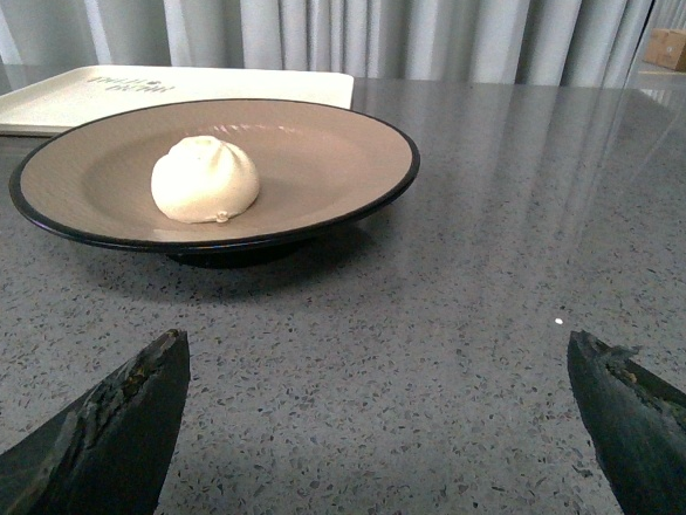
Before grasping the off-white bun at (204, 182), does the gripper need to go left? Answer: Yes.
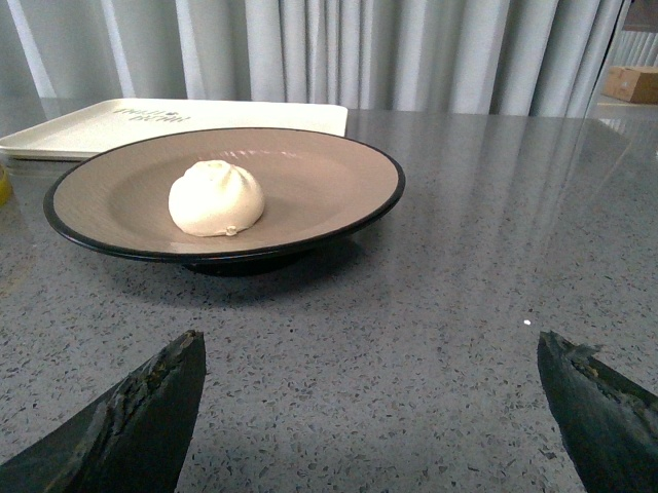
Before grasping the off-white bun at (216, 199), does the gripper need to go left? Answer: Yes.
